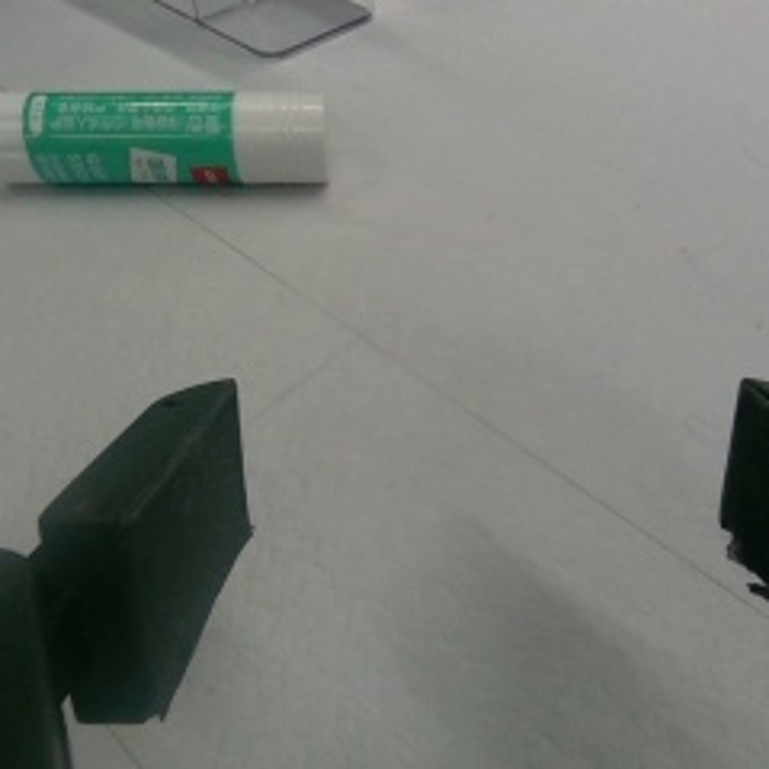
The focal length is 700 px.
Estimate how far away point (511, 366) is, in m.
0.170
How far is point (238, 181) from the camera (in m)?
0.202
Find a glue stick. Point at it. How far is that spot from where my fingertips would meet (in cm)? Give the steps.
Where the fingertips would meet: at (476, 424), depth ≈ 11.2 cm
Glue stick: at (148, 136), depth ≈ 19.1 cm
Forward = object depth - fingertip depth = 19.1 - 11.2 = 7.9 cm
Right of the fingertips ≈ -8.4 cm
Down from the fingertips ≈ -7.5 cm
Total distance = √(forward² + right² + down²) = √(7.9² + (-8.4)² + (-7.5)²) = 13.8 cm
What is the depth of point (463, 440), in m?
0.156
